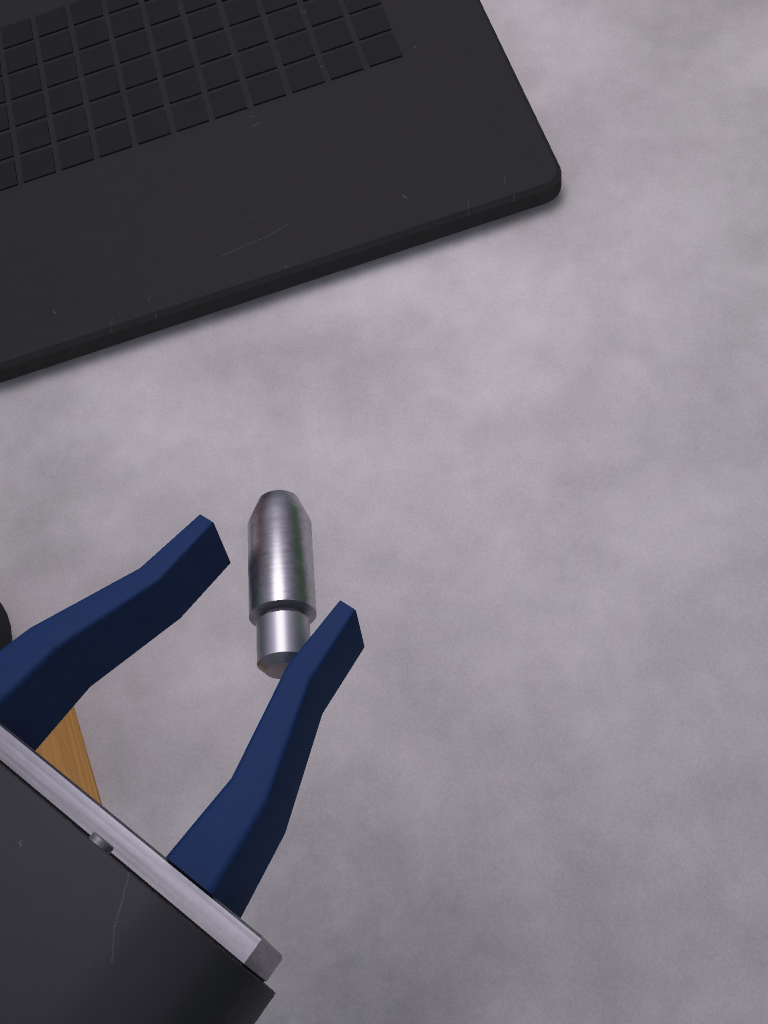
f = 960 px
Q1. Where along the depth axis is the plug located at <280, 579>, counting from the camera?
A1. The camera is separated from the plug located at <280, 579> by 221 millimeters.

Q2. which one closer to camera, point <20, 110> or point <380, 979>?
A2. Between point <380, 979> and point <20, 110>, the nearer to the camera turns out to be point <380, 979>.

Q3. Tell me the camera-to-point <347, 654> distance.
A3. The distance between the lens and point <347, 654> is 220 millimeters.

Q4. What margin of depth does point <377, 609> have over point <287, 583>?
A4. From the camera, point <377, 609> is more distant than point <287, 583> by 133 millimeters.

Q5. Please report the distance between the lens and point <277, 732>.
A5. The estimated depth of point <277, 732> from the camera is 198 millimeters.

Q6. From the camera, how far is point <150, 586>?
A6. The distance between the lens and point <150, 586> is 221 millimeters.

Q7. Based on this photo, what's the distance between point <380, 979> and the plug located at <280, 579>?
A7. The direct distance between point <380, 979> and the plug located at <280, 579> works out to 158 millimeters.

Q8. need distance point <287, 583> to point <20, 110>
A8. Taking depth into account, point <287, 583> and point <20, 110> are 364 millimeters apart.

